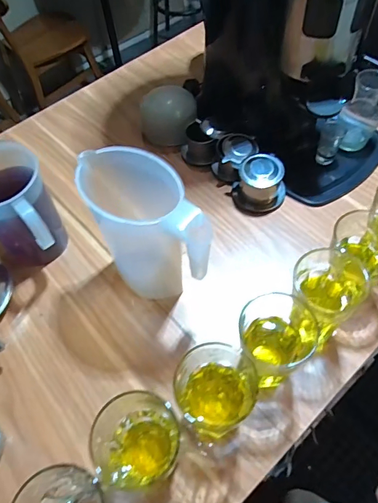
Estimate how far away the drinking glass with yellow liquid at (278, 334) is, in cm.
51.8
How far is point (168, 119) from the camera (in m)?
0.742
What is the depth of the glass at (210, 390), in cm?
49.0
